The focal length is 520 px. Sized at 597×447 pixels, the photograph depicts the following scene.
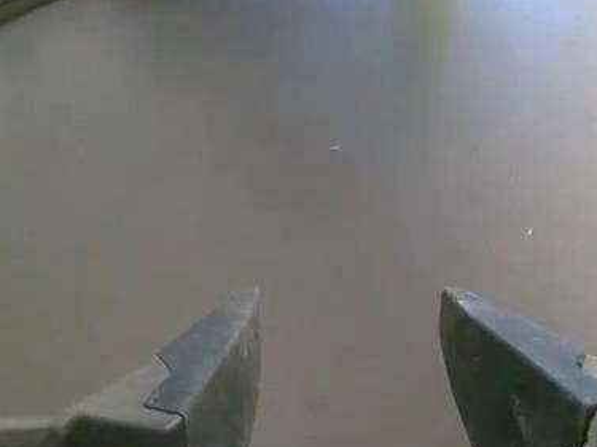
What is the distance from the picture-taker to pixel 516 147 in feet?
0.799

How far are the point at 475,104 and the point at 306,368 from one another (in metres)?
0.168

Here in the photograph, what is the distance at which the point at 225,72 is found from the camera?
351 millimetres

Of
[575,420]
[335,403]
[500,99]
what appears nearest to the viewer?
[575,420]

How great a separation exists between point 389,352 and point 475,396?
0.335 ft

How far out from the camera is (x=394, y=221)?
0.229 metres

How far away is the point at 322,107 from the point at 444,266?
0.132 metres

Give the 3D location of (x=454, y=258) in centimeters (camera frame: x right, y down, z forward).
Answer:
(6.4, 1.4, 20.9)

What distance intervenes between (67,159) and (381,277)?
0.708ft

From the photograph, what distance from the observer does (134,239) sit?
0.259m

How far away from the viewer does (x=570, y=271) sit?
7.62 inches

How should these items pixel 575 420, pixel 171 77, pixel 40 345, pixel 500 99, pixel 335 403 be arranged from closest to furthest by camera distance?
pixel 575 420
pixel 335 403
pixel 40 345
pixel 500 99
pixel 171 77

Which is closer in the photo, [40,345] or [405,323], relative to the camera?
[405,323]

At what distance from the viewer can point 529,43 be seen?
0.297m

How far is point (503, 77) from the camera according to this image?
11.07 inches

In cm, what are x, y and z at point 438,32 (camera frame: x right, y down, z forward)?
(8.9, -12.2, 32.6)

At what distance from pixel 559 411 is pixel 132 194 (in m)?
0.254

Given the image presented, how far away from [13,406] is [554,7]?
0.363 metres

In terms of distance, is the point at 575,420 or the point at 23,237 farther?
the point at 23,237

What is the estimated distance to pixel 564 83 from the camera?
0.267m

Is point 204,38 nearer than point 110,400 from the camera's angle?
No

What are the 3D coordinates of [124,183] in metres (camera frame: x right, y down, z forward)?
(-0.096, -0.022, 0.291)

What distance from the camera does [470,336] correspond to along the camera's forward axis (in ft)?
0.289
